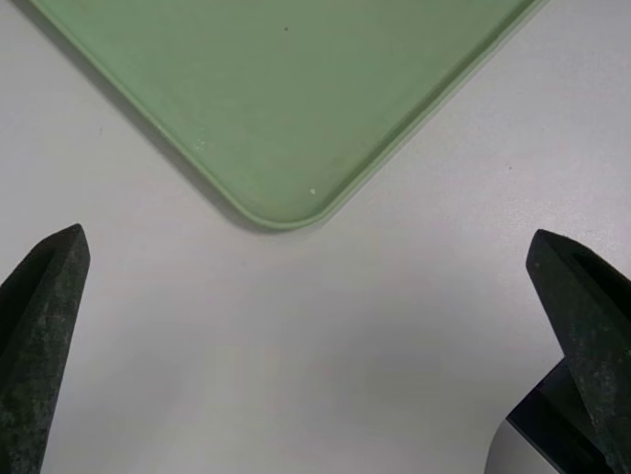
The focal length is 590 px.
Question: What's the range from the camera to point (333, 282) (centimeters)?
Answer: 31.4 cm

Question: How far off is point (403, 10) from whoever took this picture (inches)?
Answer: 13.0 in

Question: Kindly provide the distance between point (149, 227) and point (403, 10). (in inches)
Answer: 7.1 in

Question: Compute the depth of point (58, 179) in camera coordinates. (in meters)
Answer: 0.307 m

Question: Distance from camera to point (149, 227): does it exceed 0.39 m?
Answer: no

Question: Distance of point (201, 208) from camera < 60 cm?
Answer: yes

